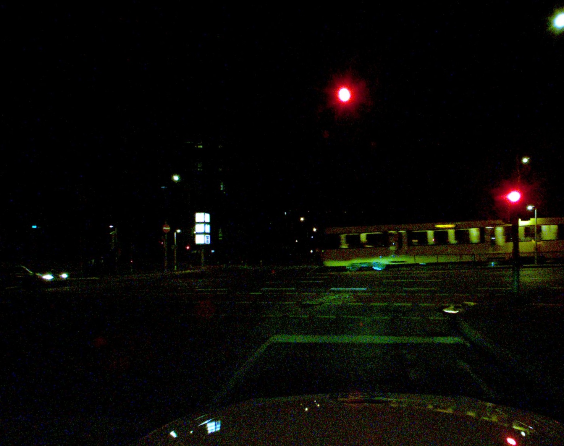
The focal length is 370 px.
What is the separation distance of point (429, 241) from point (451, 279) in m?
9.08

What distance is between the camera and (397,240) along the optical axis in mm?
27017

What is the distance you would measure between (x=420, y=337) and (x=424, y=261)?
21.7 m

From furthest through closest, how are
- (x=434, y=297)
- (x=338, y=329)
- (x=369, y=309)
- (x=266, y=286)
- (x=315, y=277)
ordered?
(x=315, y=277) → (x=266, y=286) → (x=434, y=297) → (x=369, y=309) → (x=338, y=329)

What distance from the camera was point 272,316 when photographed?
8990 mm

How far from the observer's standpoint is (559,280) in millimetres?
14890

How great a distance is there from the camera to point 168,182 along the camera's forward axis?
6732 centimetres

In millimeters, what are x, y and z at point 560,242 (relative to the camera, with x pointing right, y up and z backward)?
(20008, -1260, -23569)

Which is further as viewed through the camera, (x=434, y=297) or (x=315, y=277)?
(x=315, y=277)

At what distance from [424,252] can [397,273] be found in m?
4.72

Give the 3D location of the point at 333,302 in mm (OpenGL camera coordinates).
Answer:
(1598, -2409, -11221)

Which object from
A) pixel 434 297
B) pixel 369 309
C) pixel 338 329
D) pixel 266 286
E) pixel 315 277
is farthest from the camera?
pixel 315 277

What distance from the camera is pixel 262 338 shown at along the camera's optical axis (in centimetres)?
674

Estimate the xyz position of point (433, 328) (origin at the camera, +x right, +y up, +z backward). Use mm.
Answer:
(3028, -2072, -6896)

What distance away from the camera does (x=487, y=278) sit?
17401 mm

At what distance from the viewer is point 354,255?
27785mm

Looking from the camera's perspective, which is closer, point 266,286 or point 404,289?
point 404,289

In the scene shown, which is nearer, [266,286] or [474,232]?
[266,286]

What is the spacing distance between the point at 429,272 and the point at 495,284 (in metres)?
7.49

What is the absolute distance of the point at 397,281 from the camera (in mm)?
17412

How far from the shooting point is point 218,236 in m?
65.3

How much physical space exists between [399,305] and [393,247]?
1761cm

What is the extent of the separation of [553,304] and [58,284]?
26709 mm
